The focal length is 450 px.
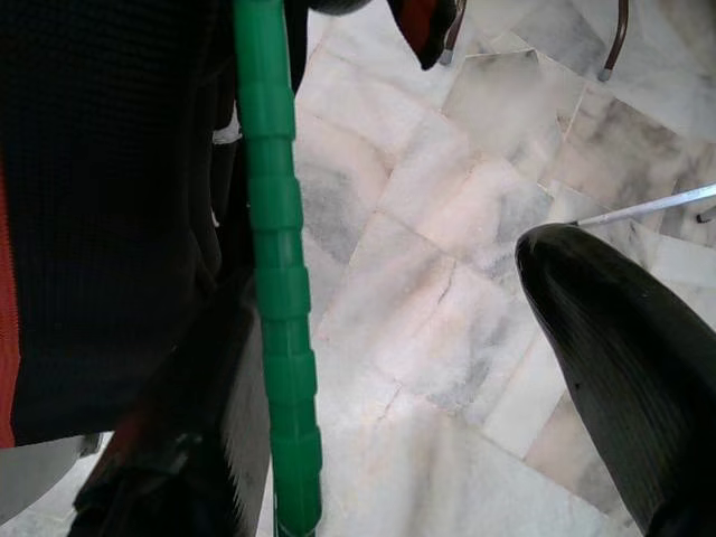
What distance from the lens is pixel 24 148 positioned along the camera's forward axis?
69mm

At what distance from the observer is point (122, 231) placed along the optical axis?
0.277 ft

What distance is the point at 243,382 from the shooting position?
0.224 feet

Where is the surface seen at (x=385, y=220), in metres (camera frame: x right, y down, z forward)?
(0.053, -0.082, 0.893)

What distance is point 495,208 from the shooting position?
98.0cm

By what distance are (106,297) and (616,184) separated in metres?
1.24

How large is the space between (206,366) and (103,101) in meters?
0.04

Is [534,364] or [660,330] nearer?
[660,330]

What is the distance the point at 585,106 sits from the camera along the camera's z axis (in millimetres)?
1124

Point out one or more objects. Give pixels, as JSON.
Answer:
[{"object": "ribbed green hanger", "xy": [274, 281]}]

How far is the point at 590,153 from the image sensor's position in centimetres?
109.9

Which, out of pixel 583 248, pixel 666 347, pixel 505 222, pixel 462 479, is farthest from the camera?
pixel 505 222

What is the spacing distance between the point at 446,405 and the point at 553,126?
698mm

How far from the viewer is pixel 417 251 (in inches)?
35.55

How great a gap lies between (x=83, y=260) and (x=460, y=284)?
0.88 metres

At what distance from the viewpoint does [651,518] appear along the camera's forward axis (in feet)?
0.21

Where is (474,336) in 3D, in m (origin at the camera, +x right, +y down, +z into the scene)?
(0.233, 0.147, 0.908)

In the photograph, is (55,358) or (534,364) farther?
(534,364)
